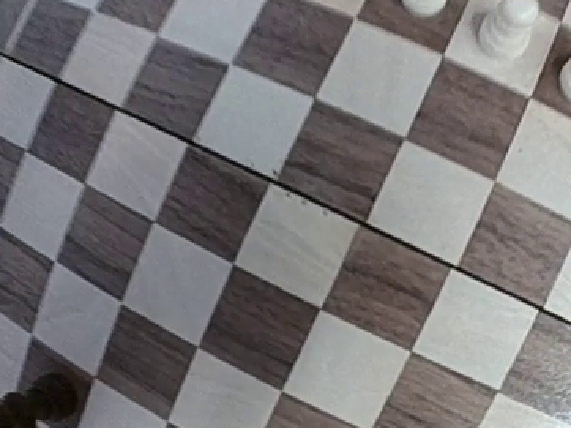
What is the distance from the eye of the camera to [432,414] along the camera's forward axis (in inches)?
6.15

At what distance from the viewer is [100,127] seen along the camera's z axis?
7.16 inches

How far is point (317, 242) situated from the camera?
16.5 centimetres

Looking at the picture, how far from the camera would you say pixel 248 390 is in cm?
16.8

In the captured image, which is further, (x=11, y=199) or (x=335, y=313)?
(x=11, y=199)

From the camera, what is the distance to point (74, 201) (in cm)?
18.3

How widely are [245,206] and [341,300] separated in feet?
0.137

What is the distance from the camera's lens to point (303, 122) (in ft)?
0.551

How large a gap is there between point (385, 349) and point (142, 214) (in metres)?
0.090

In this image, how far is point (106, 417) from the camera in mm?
178

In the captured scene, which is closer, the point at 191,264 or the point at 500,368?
the point at 500,368

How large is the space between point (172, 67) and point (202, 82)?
0.043 feet

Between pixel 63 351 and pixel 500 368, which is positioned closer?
pixel 500 368

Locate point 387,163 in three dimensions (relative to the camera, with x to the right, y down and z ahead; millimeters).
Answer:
(31, -15, 162)

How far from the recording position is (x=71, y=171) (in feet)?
0.601

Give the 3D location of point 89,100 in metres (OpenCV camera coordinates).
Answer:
(-0.071, -0.040, 0.183)

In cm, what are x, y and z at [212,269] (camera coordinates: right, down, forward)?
(-2.3, 1.7, 17.2)

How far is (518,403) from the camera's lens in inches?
5.94

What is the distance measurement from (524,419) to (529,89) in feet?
0.344

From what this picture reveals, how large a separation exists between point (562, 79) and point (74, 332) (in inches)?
7.24

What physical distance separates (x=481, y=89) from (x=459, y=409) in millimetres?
101
